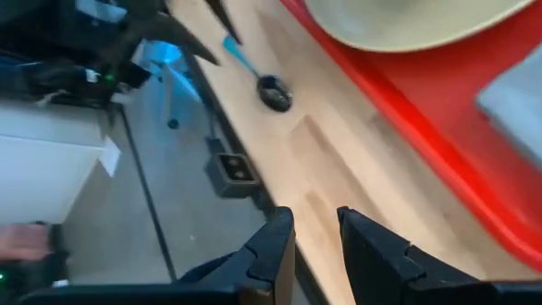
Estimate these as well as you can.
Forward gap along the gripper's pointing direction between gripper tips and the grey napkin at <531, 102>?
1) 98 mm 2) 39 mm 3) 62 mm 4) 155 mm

1)

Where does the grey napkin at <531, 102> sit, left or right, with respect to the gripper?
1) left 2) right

2)

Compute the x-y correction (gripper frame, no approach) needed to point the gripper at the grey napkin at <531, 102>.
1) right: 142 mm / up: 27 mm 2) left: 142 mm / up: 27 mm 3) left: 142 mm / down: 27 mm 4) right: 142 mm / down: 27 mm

1)

